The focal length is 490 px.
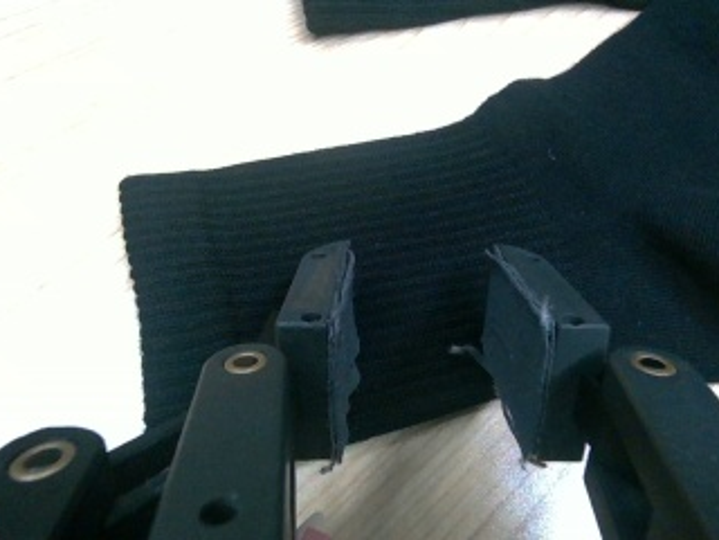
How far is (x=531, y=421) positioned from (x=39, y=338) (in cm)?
10.6

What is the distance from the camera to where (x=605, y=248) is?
0.104 metres

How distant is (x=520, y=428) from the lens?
79 millimetres

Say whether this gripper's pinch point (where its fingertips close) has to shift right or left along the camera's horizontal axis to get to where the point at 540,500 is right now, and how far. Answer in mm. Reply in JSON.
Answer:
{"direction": "right", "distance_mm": 23}

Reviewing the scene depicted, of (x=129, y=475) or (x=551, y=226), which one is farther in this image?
(x=551, y=226)

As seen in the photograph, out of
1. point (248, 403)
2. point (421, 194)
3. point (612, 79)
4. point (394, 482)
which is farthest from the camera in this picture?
point (612, 79)

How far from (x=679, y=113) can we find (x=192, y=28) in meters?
0.154

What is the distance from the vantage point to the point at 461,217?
0.360 feet

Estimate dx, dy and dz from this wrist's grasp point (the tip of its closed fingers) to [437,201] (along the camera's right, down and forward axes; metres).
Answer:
(0.006, -0.024, 0.006)

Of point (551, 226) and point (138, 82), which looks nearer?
point (551, 226)

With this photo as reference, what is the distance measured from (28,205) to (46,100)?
3.8cm

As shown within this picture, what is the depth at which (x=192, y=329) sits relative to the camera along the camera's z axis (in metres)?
0.096

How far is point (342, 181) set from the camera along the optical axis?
0.124 m

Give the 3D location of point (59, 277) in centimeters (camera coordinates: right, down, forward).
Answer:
(-7.2, 0.2, 11.9)

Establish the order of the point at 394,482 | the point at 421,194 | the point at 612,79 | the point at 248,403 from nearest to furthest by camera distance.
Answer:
the point at 248,403
the point at 394,482
the point at 421,194
the point at 612,79

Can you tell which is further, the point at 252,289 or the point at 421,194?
the point at 421,194

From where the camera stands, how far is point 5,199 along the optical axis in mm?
129

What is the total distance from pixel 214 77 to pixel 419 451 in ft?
0.398

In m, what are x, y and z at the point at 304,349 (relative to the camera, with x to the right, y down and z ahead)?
(-0.008, 0.012, 0.072)

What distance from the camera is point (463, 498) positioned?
0.096 m

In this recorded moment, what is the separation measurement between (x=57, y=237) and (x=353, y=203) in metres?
0.076

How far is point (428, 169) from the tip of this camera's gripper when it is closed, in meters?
0.038

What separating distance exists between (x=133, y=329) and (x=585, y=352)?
0.311ft

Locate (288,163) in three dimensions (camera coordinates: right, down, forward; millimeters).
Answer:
(-19, -29, 132)

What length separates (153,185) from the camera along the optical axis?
12.8cm

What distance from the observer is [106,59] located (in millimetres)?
153

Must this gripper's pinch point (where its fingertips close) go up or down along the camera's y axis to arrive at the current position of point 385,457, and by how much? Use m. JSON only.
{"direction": "down", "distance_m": 0.031}
